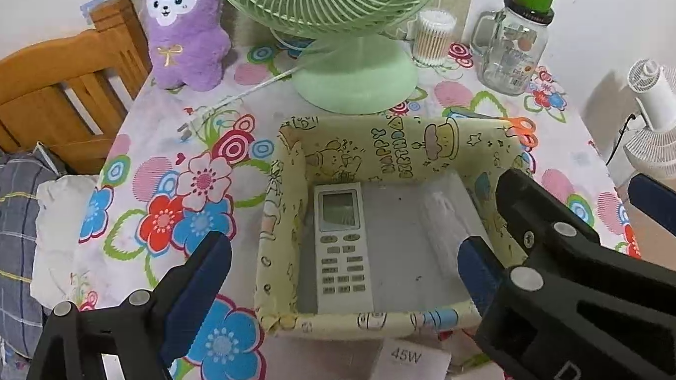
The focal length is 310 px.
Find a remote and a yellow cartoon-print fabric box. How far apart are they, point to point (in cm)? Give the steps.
Remote: pixel (339, 228), depth ≈ 25.4 cm
Yellow cartoon-print fabric box: pixel (320, 149), depth ≈ 25.7 cm
Offset in the image plane ≈ 6.9 cm
Depth offset = 25.7 − 25.4 = 0.3 cm
Distance = √(offset in the image plane² + depth offset²) = √(6.9² + 0.3²) = 6.9 cm
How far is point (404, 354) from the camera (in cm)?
19.0
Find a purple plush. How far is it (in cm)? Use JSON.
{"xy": [188, 42], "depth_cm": 35.0}
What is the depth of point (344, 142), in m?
0.25
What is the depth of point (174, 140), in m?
0.35
